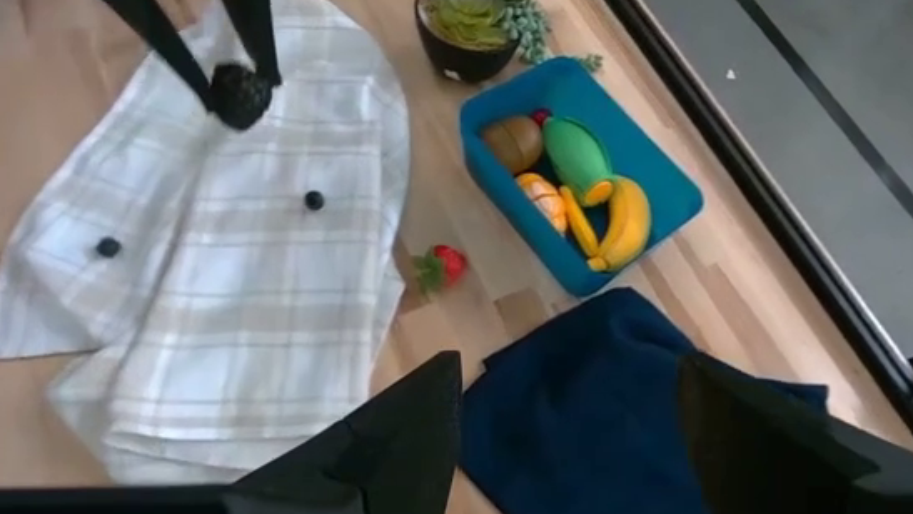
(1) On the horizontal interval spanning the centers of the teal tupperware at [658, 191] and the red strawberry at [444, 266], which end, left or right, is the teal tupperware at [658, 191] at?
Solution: Right
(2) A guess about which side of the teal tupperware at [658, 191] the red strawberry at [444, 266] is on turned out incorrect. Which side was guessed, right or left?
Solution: Right
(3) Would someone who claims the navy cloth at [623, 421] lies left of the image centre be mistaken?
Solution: Yes
